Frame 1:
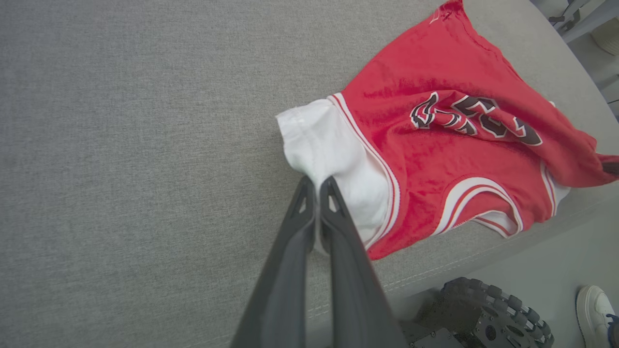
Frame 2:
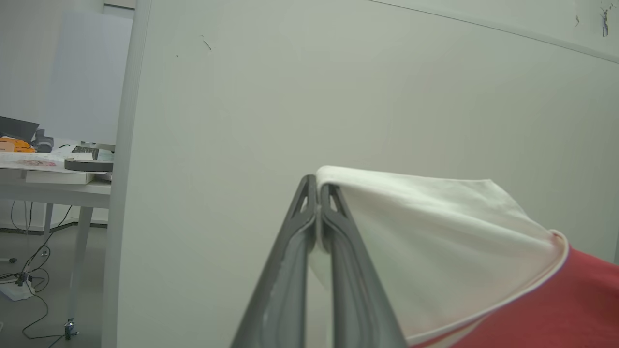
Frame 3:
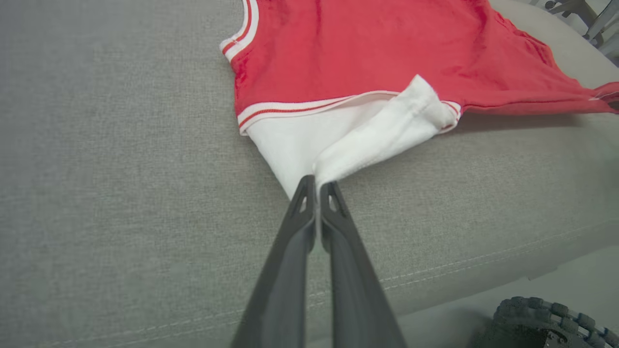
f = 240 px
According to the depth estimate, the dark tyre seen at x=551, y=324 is 33.1cm from the camera.
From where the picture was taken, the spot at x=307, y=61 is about 21.7cm away.
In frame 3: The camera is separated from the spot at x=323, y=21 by 24.3cm.
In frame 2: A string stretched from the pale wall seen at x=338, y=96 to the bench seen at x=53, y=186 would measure 56.9cm.
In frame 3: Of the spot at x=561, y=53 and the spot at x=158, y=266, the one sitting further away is the spot at x=561, y=53.
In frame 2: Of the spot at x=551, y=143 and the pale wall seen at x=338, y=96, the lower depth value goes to the pale wall seen at x=338, y=96.
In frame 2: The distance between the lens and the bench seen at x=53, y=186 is 43.2cm.
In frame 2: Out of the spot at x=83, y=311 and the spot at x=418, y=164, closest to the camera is the spot at x=418, y=164.
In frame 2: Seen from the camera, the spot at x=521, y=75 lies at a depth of 47.9cm.
